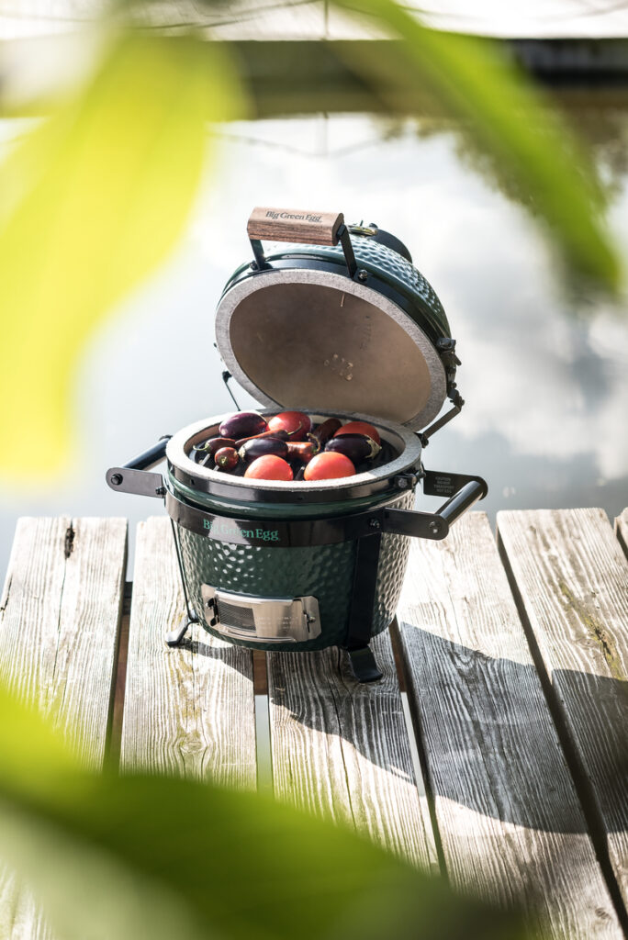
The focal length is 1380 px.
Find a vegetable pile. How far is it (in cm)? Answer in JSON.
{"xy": [292, 446], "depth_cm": 164.7}
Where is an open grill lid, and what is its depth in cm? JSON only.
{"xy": [335, 323], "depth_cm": 176.8}
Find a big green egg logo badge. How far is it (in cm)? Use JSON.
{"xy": [238, 531], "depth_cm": 153.0}
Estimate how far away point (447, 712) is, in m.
1.591
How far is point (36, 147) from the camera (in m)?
0.654
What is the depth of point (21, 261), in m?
0.652
